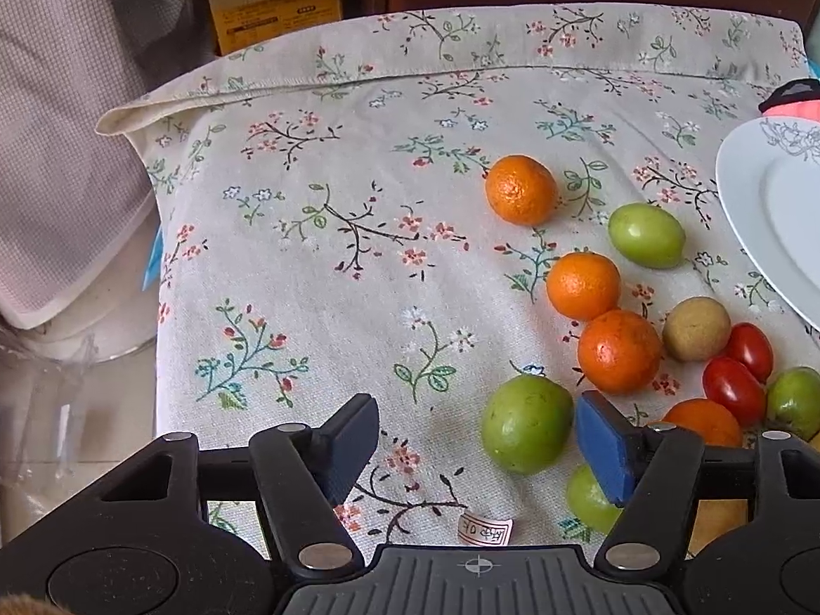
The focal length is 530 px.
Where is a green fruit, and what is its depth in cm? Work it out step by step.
Location: (526, 424)
Edge pixels: (504, 470), (549, 379)
Apparent span = √((549 - 504)² + (470 - 379)²) = 102 px
Actual span ≈ 3.3 cm
Distance from the camera = focal length × actual span / apparent span = 530 × 3.3 / 102 = 17.1 cm
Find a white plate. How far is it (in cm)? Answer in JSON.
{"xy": [755, 185], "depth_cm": 26.8}
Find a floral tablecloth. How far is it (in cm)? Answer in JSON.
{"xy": [340, 242], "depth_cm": 23.0}
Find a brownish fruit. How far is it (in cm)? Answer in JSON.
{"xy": [695, 327], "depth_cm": 19.0}
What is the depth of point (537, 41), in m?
0.34
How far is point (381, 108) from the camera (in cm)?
29.9
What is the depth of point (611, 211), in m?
0.26
